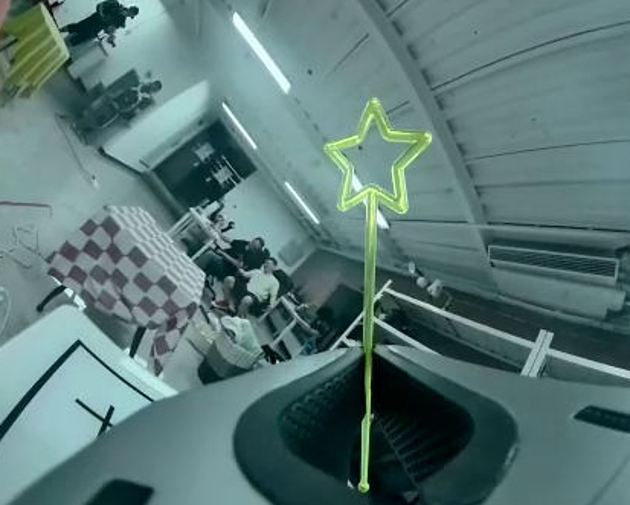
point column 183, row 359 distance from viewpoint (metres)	1.72
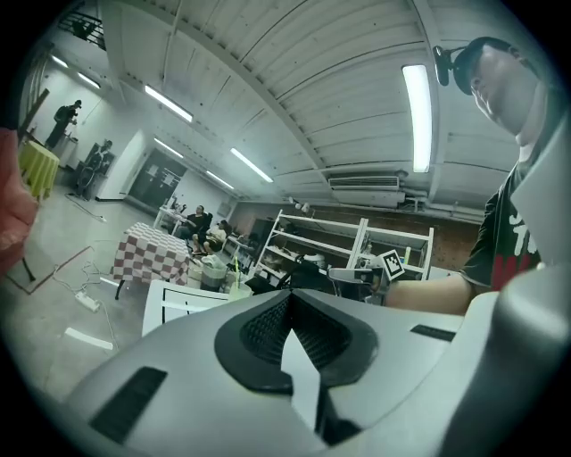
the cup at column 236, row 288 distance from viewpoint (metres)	0.48
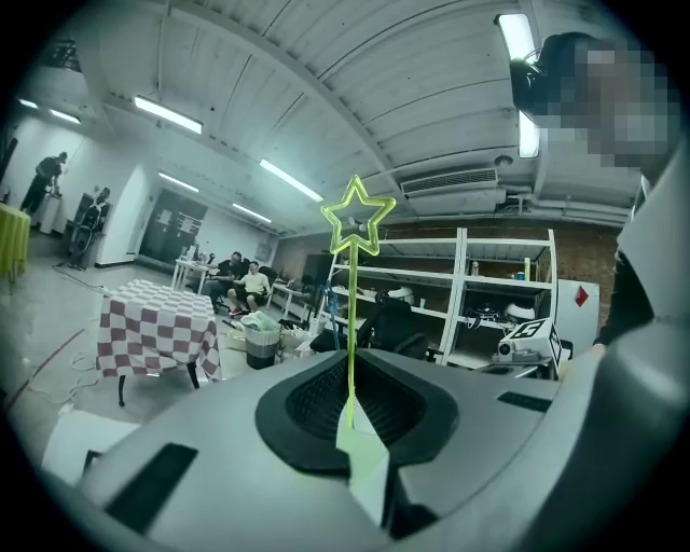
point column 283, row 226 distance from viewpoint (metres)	5.49
